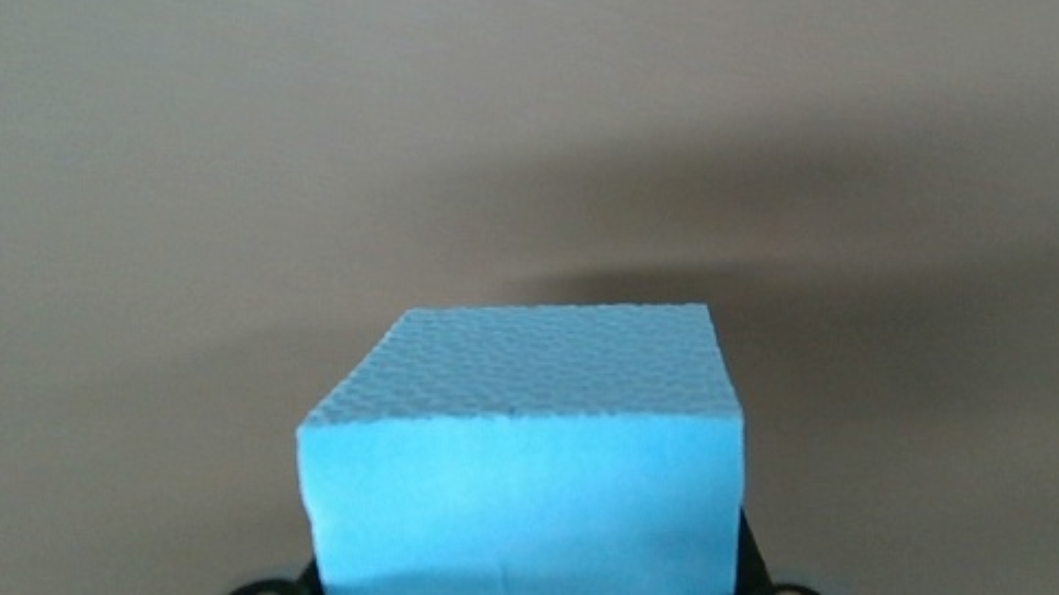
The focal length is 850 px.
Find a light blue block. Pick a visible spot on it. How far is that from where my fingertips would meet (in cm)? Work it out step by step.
Where the fingertips would meet: pixel (551, 522), depth: about 16.4 cm
Light blue block: pixel (521, 477), depth: about 12.2 cm
Ahead = object depth - fingertip depth = 12.2 - 16.4 = -4.2 cm
Right of the fingertips: about -0.2 cm
Down from the fingertips: about -2.3 cm
Total distance = sqrt(ahead^2 + right^2 + down^2) = sqrt((-4.2)^2 + (-0.2)^2 + (-2.3)^2) = 4.8 cm
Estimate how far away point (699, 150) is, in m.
0.252
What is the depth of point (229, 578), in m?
0.277
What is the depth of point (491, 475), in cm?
12.2
